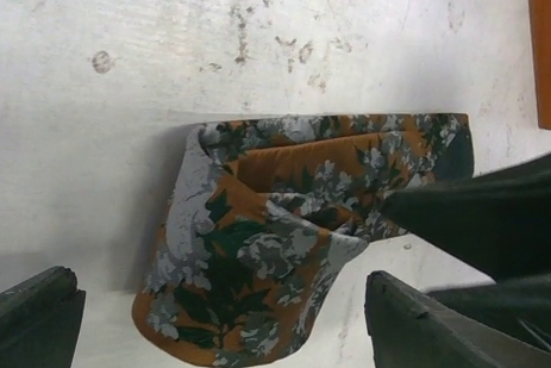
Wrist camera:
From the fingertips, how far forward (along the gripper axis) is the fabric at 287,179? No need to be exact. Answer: 7 cm
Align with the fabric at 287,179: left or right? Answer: Right
